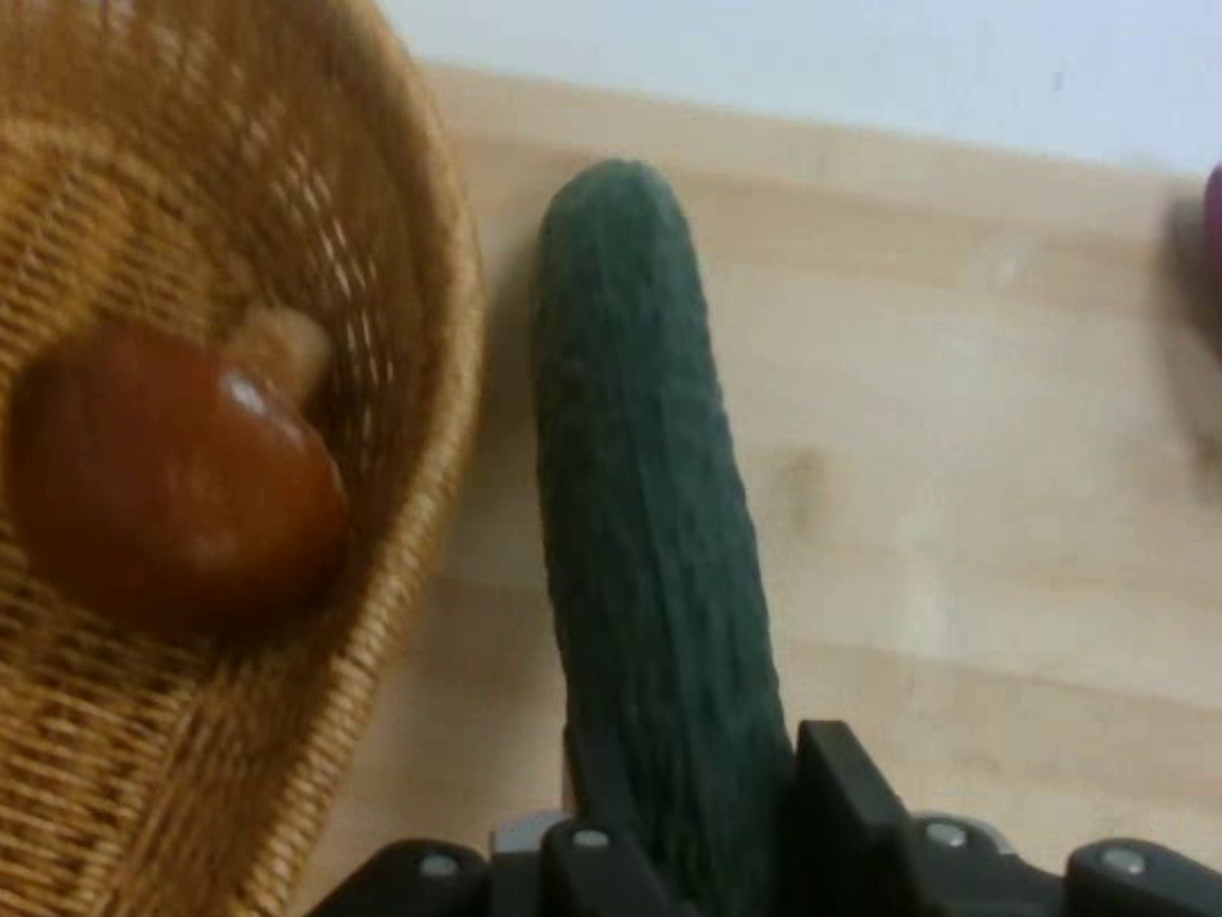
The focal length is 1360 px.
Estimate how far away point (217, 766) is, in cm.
29.9
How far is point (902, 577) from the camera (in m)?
0.320
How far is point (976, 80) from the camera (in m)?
0.354
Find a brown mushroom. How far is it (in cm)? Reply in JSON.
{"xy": [170, 486], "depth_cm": 25.9}
